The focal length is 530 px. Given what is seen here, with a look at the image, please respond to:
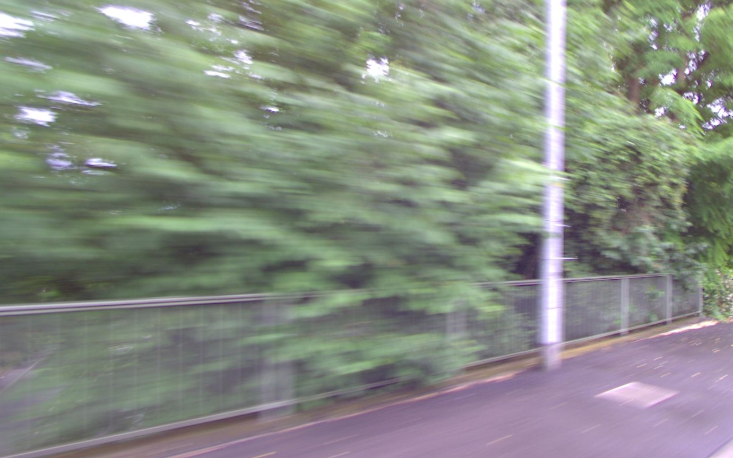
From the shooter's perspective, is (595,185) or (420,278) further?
(595,185)

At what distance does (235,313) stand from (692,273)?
9.35 meters

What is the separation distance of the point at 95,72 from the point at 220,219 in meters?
1.15

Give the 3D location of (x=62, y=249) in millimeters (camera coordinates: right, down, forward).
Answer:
(-2280, 150, 4150)

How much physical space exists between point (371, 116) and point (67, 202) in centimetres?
244

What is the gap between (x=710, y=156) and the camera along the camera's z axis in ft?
31.0

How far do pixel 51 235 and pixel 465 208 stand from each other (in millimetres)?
3314

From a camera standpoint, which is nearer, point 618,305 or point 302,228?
point 302,228

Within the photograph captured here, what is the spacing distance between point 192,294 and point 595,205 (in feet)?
22.5

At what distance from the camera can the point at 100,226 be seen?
376 centimetres

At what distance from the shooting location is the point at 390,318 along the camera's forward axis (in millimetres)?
5069

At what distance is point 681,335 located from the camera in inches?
341

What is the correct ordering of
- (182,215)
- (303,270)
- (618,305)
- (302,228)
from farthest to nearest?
(618,305)
(302,228)
(303,270)
(182,215)

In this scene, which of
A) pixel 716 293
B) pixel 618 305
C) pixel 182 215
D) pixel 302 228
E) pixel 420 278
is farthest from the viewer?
pixel 716 293

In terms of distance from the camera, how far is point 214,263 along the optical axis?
4.02 meters

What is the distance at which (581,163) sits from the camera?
888cm

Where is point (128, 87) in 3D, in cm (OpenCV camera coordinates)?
(-175, -100, 410)

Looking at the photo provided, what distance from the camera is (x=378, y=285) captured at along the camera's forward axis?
4862 millimetres

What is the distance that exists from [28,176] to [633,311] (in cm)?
861

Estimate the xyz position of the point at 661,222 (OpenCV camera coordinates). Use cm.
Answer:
(574, -13, 987)

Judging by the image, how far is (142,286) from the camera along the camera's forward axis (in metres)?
4.20

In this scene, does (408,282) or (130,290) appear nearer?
(130,290)

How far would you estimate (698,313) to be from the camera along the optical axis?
11.1m
